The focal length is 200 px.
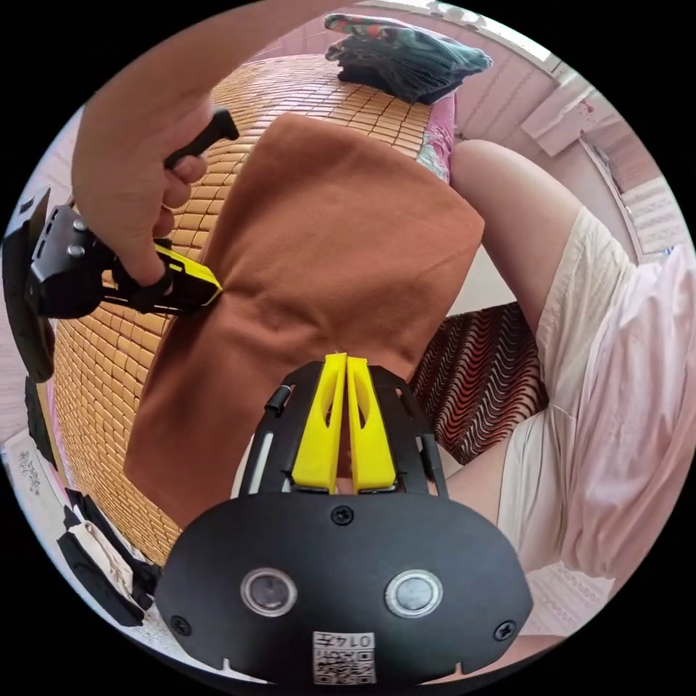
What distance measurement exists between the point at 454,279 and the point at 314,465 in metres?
0.20

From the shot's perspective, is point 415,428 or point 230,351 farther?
point 230,351

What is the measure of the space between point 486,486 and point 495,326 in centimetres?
27.6

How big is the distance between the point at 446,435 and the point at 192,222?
584mm

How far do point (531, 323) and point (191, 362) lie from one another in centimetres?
43.1

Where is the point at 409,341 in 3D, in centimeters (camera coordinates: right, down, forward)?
(5.5, -1.4, 18.7)

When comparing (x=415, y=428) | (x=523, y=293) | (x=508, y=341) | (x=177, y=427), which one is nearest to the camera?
(x=415, y=428)

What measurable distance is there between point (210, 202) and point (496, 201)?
0.41 m

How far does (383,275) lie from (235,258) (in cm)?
15.3

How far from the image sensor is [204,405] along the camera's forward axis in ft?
0.57

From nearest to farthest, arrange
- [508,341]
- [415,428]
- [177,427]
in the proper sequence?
1. [415,428]
2. [177,427]
3. [508,341]

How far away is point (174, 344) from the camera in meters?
0.17

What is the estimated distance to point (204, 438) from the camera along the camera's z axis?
0.17 metres

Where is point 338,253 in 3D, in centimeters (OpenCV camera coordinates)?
(-1.3, -9.9, 18.3)

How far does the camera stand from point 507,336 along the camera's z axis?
0.962 ft

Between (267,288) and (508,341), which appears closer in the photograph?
(267,288)

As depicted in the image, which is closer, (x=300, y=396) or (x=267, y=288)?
(x=300, y=396)

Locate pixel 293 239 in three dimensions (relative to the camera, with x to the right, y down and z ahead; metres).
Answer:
(-0.057, -0.116, 0.181)

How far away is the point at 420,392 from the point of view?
555mm

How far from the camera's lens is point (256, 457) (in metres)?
0.06

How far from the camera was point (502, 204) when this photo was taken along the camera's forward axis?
0.20 metres

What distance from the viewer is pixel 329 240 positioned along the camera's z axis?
0.18 m

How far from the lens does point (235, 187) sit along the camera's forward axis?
0.15 m
